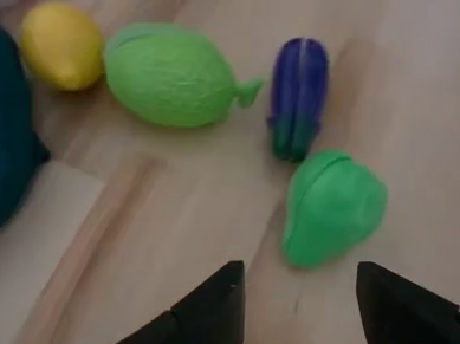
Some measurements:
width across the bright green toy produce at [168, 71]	7 centimetres
